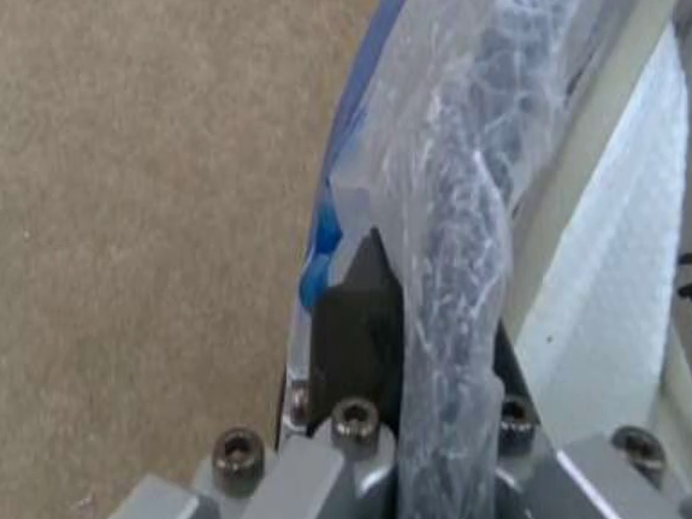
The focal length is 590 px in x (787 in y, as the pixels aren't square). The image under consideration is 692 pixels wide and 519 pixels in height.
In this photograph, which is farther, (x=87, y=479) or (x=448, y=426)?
(x=87, y=479)

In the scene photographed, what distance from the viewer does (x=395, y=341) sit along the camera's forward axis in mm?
109

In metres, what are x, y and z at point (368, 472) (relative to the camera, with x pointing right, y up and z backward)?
(0.004, -0.026, -0.093)

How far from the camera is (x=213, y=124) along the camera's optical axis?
485mm

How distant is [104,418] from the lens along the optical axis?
39.7 cm

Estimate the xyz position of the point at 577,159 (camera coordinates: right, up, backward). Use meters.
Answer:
(0.052, 0.017, -0.133)

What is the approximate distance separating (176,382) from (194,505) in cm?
34.7

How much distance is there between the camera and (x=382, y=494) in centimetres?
9.4

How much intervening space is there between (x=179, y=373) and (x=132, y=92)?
0.193m

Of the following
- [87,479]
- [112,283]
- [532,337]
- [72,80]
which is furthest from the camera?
[72,80]

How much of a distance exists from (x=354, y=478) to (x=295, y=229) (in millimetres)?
368

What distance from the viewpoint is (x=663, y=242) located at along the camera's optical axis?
0.492 ft

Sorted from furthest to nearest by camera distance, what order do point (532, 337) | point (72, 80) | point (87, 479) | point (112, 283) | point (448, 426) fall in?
point (72, 80) > point (112, 283) > point (87, 479) > point (532, 337) > point (448, 426)

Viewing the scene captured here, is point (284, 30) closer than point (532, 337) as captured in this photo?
No

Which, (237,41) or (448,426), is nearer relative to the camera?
(448,426)

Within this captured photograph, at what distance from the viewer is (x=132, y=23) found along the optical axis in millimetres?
514

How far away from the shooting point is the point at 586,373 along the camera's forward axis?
0.151 metres

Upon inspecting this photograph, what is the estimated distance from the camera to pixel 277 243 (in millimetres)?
450

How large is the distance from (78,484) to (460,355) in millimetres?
360

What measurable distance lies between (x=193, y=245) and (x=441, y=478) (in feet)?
1.242

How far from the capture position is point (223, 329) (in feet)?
1.391

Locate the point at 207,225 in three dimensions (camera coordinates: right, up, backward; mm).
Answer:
(-106, 19, -452)

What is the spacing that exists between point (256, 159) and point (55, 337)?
0.590 feet
